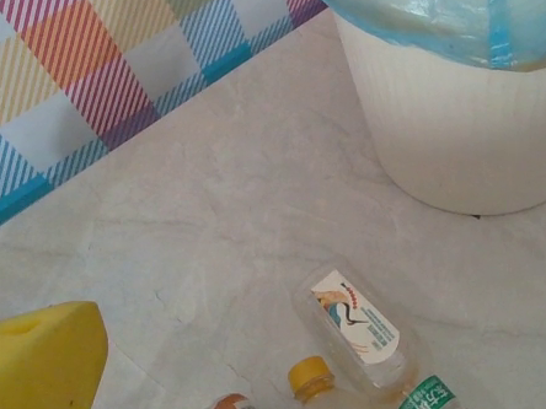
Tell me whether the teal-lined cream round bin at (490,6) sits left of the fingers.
No
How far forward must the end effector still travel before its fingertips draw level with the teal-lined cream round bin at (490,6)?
192 mm
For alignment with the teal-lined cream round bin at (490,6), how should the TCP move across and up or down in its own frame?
Right: 85 mm / up: 25 mm
